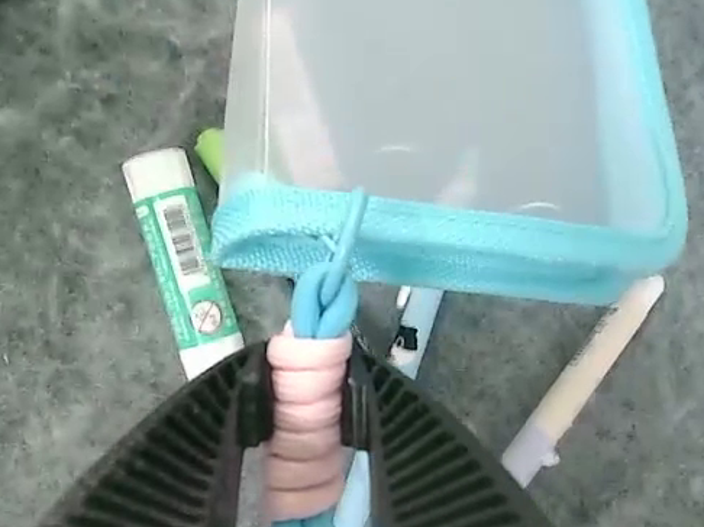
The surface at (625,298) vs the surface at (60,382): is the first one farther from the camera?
Yep.
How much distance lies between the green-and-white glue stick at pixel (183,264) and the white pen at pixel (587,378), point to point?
Around 144 millimeters.
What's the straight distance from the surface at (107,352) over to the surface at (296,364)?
Around 112 millimeters.
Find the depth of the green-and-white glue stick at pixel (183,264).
Around 210 millimeters.
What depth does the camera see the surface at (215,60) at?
Around 219 millimeters.
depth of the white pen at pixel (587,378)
Around 229 millimeters.
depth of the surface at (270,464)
Around 125 millimeters.
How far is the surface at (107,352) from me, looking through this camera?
Around 209 millimeters.
